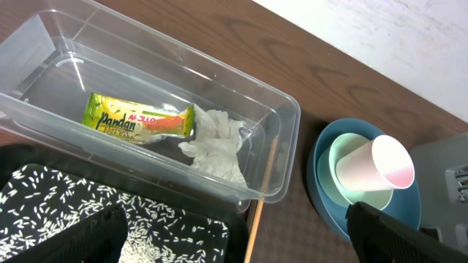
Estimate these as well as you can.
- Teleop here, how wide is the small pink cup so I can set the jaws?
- 7.4 cm
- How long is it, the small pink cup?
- 10.6 cm
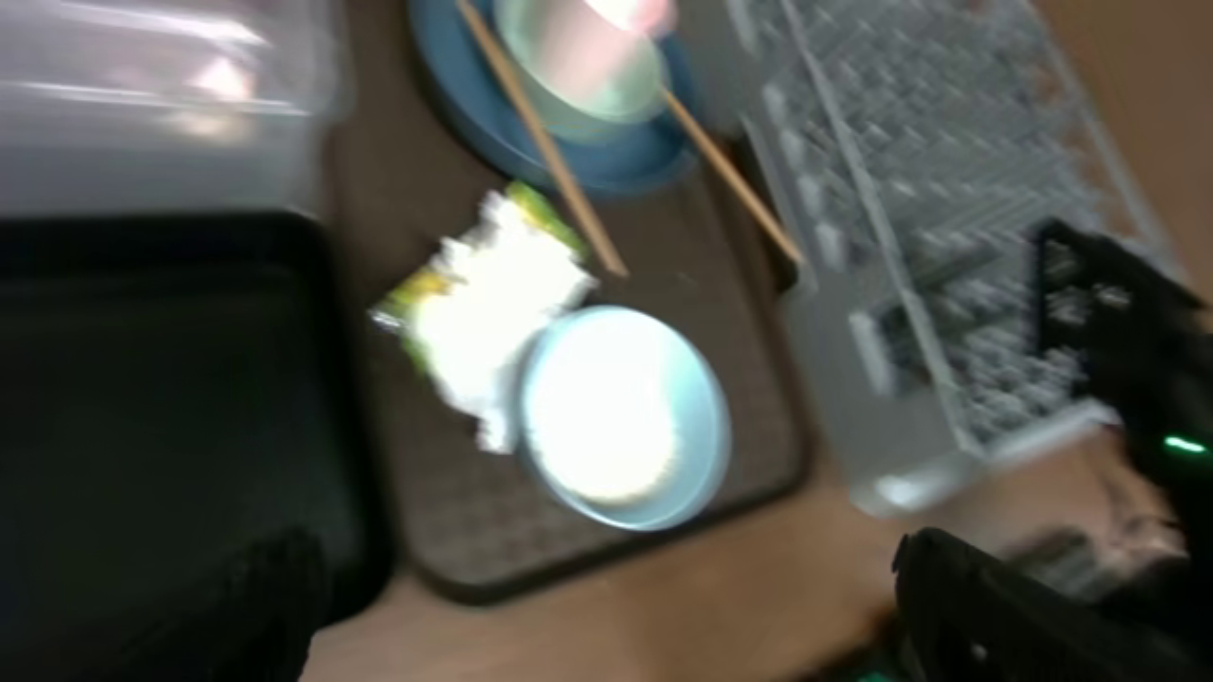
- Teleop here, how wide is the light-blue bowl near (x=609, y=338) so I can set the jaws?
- 12.8 cm
